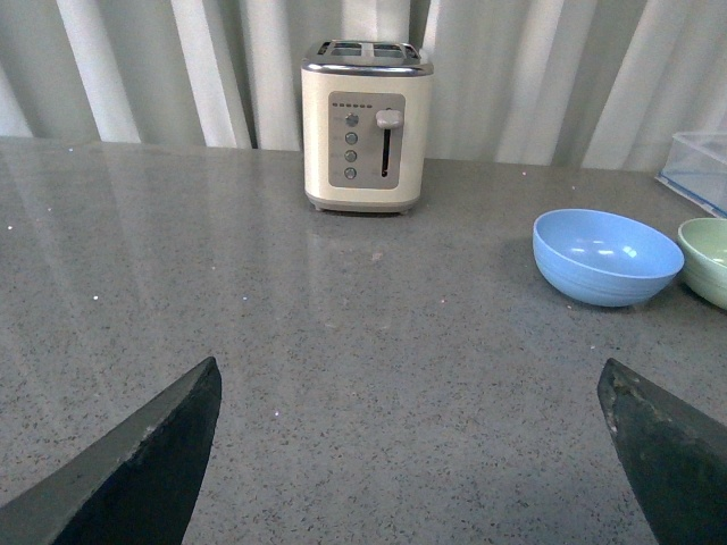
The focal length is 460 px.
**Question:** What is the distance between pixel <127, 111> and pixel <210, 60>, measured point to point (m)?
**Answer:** approx. 0.186 meters

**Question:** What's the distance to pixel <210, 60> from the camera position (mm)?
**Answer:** approx. 706 millimeters

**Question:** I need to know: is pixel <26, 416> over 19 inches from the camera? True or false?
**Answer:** false

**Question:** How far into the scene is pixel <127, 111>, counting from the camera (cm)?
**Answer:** approx. 77.1 centimeters

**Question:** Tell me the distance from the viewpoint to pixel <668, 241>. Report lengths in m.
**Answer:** approx. 0.427 meters

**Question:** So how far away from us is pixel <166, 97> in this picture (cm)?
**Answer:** approx. 78.5 centimeters

